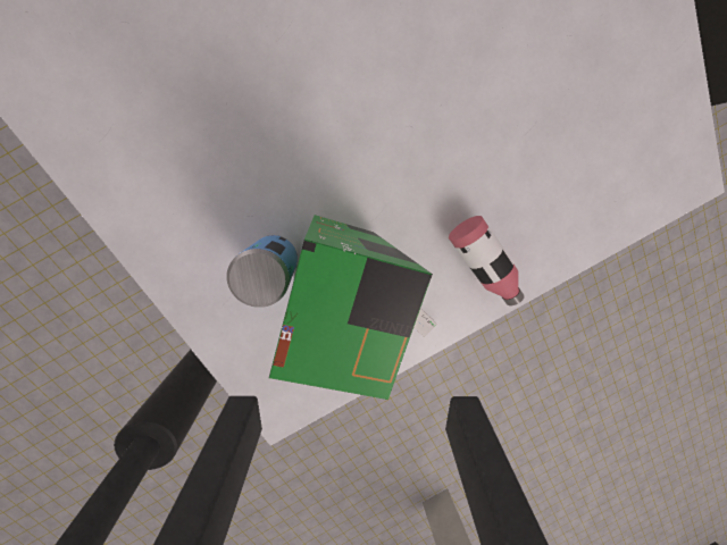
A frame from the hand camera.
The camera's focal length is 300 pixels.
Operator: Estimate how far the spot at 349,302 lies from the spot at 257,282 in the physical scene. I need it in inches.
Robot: 6 in
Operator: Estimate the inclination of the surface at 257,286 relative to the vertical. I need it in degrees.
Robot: 90 degrees
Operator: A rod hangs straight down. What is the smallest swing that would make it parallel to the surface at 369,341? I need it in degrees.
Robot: 90 degrees
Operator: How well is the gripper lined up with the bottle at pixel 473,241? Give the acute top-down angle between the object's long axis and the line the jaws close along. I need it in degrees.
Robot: 50 degrees
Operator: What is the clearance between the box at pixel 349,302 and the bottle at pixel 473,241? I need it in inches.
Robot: 4 in
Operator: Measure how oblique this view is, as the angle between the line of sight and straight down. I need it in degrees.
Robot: 16 degrees
